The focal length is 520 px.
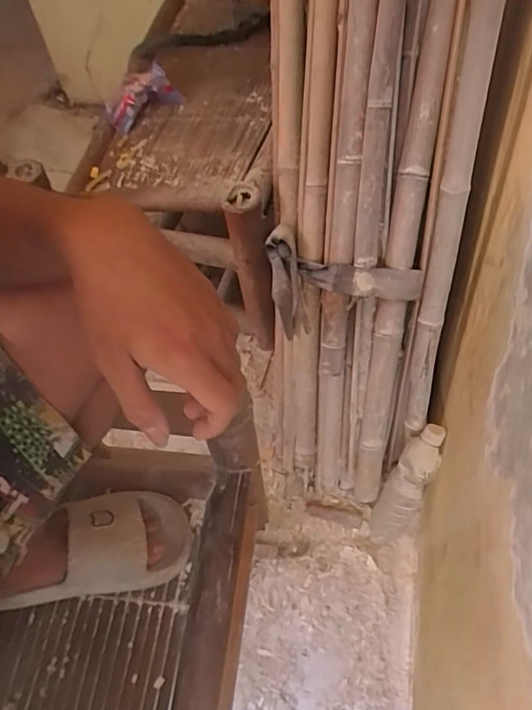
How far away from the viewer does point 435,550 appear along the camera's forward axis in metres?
0.773

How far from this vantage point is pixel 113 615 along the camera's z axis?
0.605 m

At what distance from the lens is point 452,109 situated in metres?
0.678

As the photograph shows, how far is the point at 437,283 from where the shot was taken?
74.6cm

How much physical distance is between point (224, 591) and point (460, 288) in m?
0.571

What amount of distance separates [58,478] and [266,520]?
577 millimetres

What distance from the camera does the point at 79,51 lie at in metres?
1.649

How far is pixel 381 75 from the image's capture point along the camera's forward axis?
0.681 metres

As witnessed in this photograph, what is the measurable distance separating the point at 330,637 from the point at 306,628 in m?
0.041

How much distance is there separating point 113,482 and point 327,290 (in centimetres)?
41.4

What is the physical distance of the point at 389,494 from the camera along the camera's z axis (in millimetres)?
884

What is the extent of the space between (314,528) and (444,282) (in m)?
0.499

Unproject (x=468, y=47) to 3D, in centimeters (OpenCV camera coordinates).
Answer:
(24.7, -37.6, 63.7)

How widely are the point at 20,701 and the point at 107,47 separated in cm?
170.2

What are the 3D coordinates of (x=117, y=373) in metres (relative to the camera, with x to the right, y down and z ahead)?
(-0.083, 0.010, 0.289)

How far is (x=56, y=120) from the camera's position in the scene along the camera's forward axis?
1.768 m

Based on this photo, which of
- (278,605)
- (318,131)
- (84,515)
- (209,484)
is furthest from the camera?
(278,605)

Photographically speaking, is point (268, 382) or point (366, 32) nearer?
point (366, 32)

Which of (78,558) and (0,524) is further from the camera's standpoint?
(78,558)

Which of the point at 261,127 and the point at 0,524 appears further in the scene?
the point at 261,127

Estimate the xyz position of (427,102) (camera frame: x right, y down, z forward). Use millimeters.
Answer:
(215, -335, 693)

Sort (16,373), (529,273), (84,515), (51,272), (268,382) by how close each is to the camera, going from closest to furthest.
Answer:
(51,272), (16,373), (529,273), (84,515), (268,382)

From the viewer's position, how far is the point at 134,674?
0.573m
